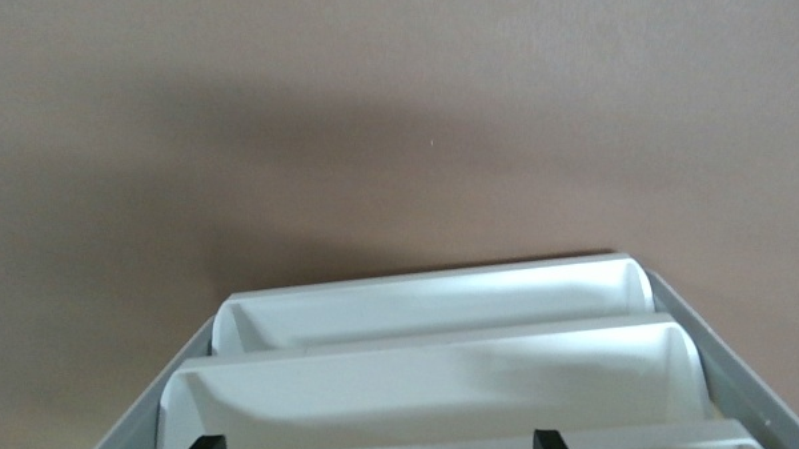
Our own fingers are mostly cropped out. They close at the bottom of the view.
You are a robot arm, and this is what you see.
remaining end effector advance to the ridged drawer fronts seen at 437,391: 9.0 cm
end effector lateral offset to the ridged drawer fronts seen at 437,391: 2.2 cm right
